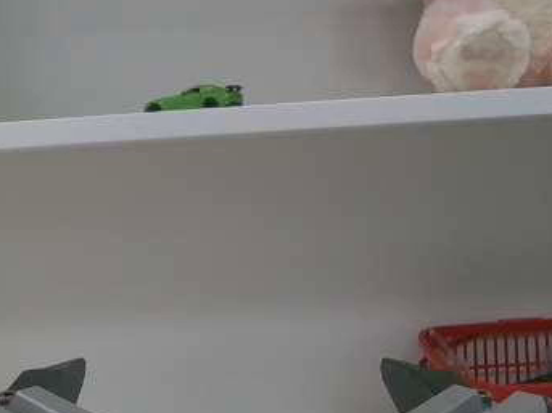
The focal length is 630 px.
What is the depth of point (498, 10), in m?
0.430
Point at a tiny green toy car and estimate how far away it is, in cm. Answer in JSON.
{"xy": [192, 95], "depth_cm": 50.4}
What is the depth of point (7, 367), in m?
0.699
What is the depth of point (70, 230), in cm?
67.8
